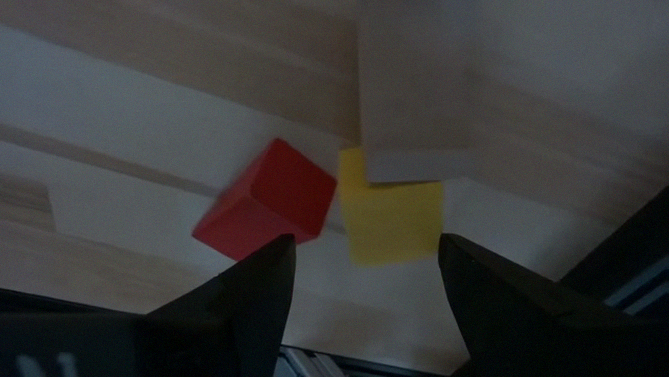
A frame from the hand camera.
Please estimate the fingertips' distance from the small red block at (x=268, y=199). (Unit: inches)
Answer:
1.4 inches.
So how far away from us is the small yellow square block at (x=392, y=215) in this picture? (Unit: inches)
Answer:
4.1 inches.
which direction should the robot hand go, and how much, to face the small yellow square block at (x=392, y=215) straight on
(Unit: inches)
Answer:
0.2 inches to the right; 0.5 inches up.
